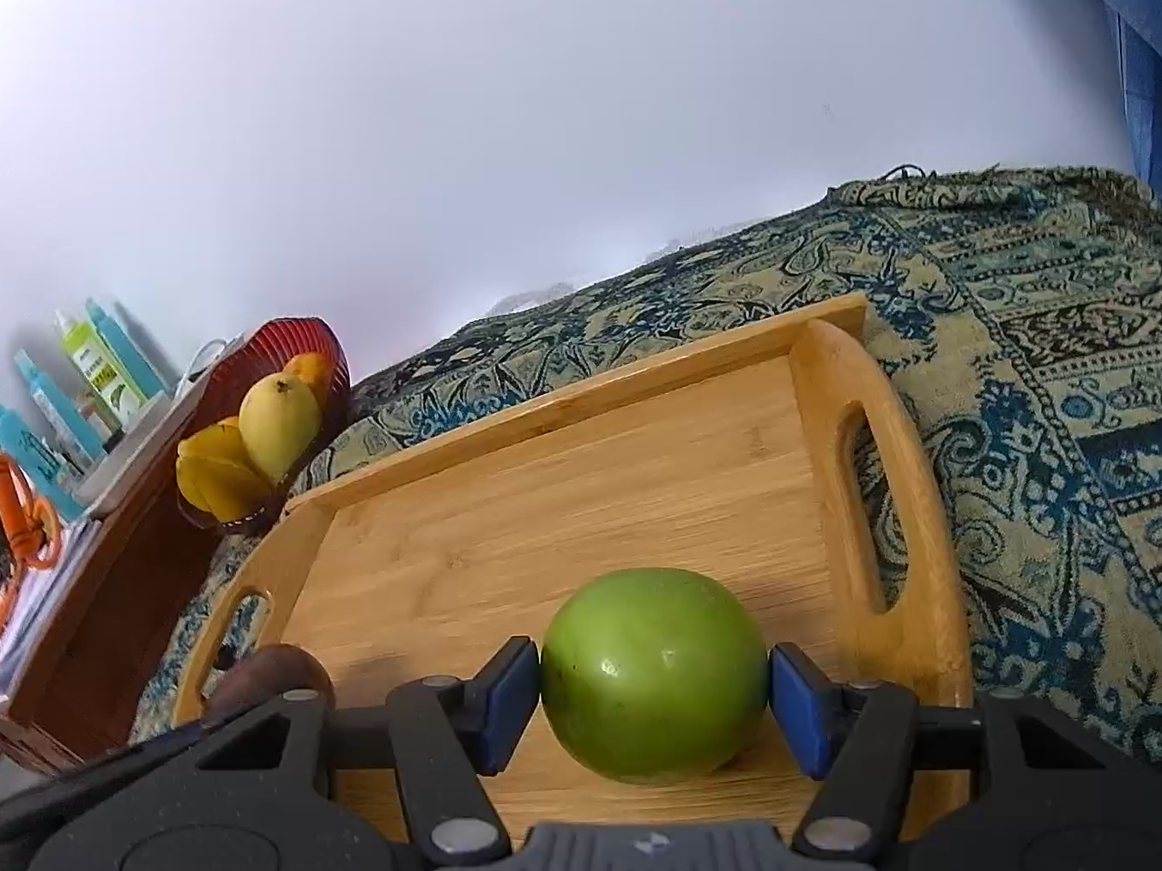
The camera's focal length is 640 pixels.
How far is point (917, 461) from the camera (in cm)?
17.7
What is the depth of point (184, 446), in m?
0.404
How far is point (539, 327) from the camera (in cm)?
51.0
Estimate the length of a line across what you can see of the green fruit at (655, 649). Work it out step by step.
True size ≈ 4.7 cm
Edge pixels: (655, 569), (655, 782)
Apparent size = 782 − 569 = 213 px
